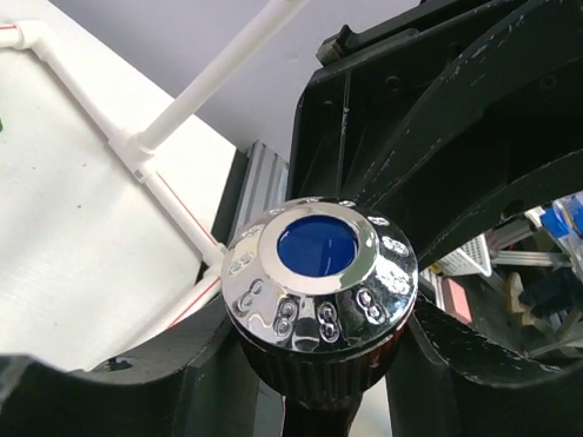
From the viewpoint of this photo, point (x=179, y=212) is 0.621 m away.
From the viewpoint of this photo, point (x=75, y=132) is 0.592 m away.
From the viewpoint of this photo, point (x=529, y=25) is 0.123 m away.
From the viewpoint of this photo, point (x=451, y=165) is 0.165 m away.
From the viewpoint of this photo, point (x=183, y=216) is 0.621 m away.
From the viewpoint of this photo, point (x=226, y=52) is 0.483 m away.
